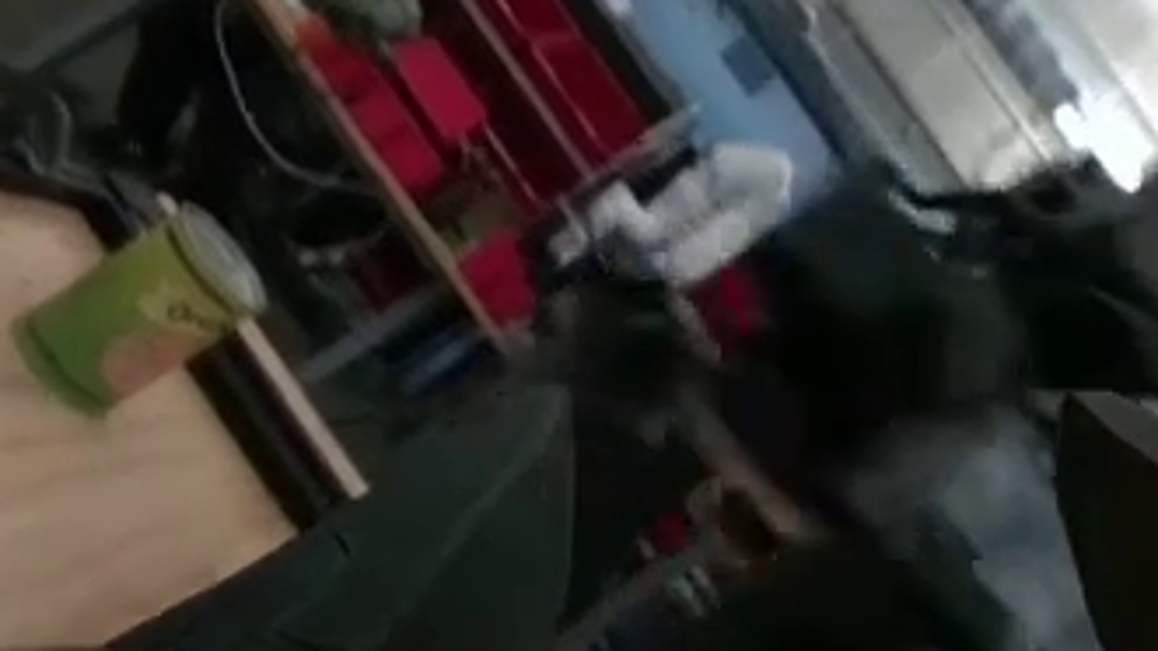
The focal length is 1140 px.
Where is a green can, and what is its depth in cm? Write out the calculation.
Position in the image: (166, 295)
Edges: (103, 262), (177, 369)
Apparent size = √((177 − 103)² + (369 − 262)²) = 130 px
Physical size ≈ 6.6 cm
Depth = focal length × physical size ÷ apparent size = 1140 × 6.6 ÷ 130 = 57.9 cm
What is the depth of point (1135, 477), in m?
0.089
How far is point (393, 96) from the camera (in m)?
3.342
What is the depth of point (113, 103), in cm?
340.0
